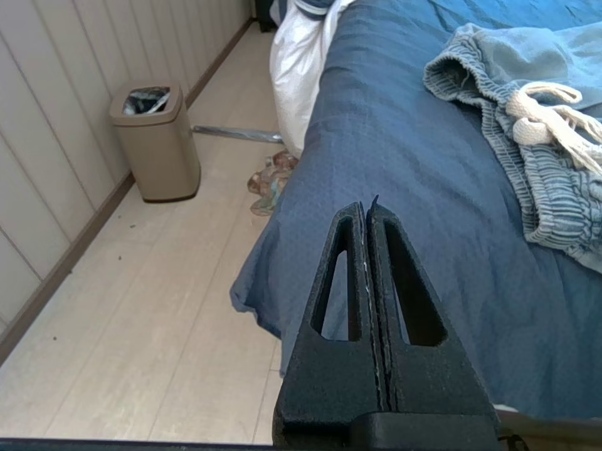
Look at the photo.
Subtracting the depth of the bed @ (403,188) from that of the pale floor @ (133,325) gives 54.0 centimetres.
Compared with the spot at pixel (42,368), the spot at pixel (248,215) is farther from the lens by 25.5 centimetres.
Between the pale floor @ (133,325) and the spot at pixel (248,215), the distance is 39.8 centimetres.
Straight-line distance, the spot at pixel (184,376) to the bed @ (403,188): 66.9 centimetres.
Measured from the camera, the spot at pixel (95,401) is 83.5 centimetres away.
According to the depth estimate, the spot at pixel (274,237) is 41.2 centimetres from the camera.
